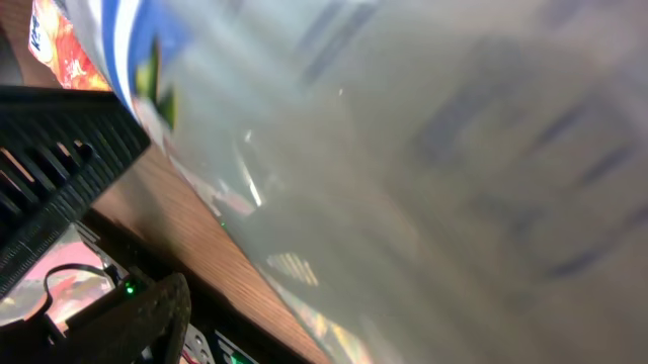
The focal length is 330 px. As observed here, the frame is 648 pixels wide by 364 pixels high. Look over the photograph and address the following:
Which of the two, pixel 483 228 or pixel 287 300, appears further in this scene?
pixel 287 300

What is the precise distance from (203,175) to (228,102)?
0.064 metres

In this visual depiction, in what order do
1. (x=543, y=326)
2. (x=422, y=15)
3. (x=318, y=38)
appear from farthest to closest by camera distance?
(x=318, y=38), (x=422, y=15), (x=543, y=326)

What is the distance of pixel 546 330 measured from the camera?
0.201ft

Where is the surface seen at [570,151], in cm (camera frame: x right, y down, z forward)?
(6.3, -0.7, 8.2)

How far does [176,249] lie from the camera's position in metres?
0.289

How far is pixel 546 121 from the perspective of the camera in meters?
0.083

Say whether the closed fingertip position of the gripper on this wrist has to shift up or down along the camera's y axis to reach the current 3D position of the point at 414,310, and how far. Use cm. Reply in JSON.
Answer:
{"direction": "down", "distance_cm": 2.2}

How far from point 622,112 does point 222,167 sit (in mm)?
165

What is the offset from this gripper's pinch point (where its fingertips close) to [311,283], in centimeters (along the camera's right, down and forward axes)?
(-0.5, 2.3, 8.8)

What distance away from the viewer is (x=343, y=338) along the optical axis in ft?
0.618

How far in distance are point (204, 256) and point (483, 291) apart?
0.223 m

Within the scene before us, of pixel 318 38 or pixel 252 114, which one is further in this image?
pixel 252 114

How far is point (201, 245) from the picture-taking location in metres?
0.251

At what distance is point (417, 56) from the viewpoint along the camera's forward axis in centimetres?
9.4

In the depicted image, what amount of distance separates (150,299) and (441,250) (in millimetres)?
95

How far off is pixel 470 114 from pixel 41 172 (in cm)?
11.8

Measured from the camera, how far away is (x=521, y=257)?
10.2 centimetres

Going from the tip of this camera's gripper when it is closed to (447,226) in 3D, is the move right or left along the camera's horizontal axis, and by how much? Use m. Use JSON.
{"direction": "right", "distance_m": 0.044}

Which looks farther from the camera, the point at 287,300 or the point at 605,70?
the point at 287,300

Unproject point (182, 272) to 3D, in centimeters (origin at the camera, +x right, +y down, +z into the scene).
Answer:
(-12.9, 8.6, 30.7)

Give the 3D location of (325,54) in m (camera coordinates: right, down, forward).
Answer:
(0.002, -0.043, 0.112)

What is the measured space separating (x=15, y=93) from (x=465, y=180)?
0.419 feet

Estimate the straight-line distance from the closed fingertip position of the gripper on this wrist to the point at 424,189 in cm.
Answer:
5.1

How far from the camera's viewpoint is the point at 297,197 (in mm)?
156

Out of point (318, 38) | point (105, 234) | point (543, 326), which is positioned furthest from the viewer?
point (105, 234)

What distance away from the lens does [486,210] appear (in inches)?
4.05
